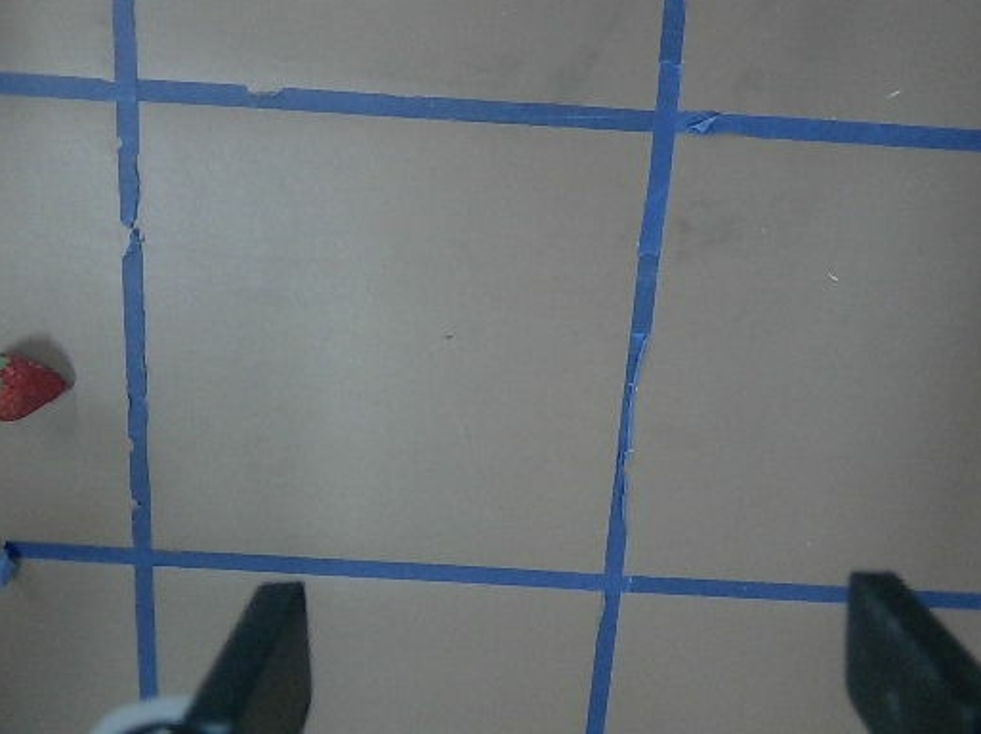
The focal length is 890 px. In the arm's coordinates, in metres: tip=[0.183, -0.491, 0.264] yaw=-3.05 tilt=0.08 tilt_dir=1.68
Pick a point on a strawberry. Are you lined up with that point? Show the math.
Strawberry: pixel (12, 386)
Spot straight below the gripper: (534, 298)
Offset right in the image ≈ -0.239 m
Offset up in the image ≈ -0.028 m
Image right, in the arm's axes = (cos(yaw), sin(yaw)) = (cos(-3.05), sin(-3.05)) = (-0.996, -0.091)
Image up, in the arm's axes = (-sin(yaw), cos(yaw)) = (0.091, -0.996)
Move = offset right × image right + offset up × image up = -0.239 × (-0.996, -0.091) + (-0.028) × (0.091, -0.996) = (0.235, 0.050) m
Goal = tip + move = (0.183, -0.491) + (0.235, 0.050) = (0.418, -0.441) m
Distance to move = √(0.235² + 0.050²) = 0.240 m
Lined up (within 0.02 m)? 0.240 ≥ 0.02, so no
